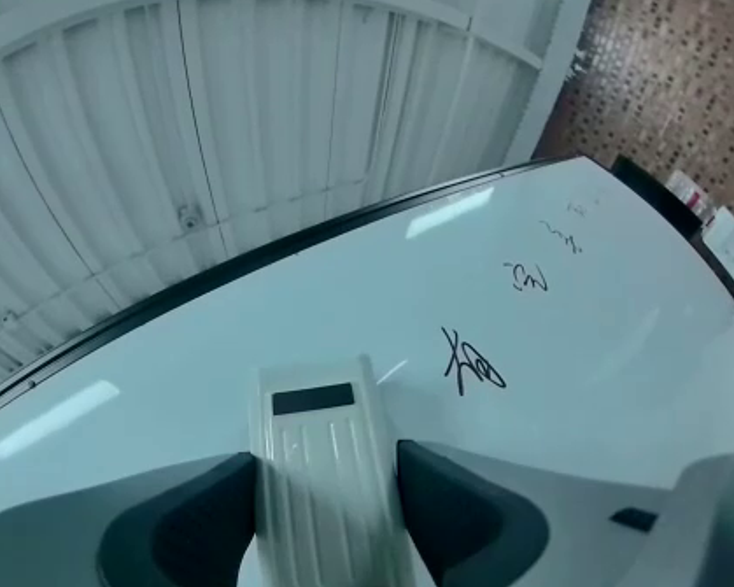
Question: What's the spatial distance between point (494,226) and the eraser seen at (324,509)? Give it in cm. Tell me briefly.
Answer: I'd say 27.2 cm.

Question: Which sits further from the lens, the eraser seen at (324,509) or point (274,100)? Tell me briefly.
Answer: Point (274,100), by depth.

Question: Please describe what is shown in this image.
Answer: A gripper with dark fingers holds a pale, ribbed object bearing a dark rectangle in front of a glossy white board with black handwritten marks, with a ridged pale surface and a brown patterned surface beyond it.

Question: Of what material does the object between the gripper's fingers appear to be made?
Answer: It appears to be made of plastic.

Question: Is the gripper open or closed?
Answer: The gripper is closed around an object.

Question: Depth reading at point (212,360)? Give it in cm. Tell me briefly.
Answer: I'd estimate 12.9 cm.

